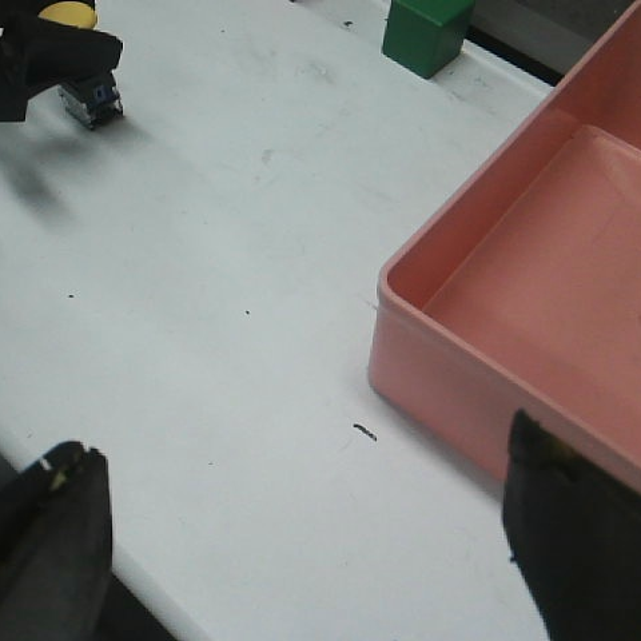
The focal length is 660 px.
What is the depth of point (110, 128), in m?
0.48
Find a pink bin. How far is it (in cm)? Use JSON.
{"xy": [556, 294], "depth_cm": 42.2}
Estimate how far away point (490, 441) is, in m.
0.33
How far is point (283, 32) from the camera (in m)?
0.56
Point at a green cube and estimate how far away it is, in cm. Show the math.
Pixel: (425, 30)
Edge pixels: (387, 26), (461, 41)
Apparent size = sqrt((461 - 387)**2 + (41 - 26)**2) = 76 px
Physical size ~ 6.0 cm
Depth = focal length * physical size / apparent size = 660 * 6.0 / 76 = 52.1 cm
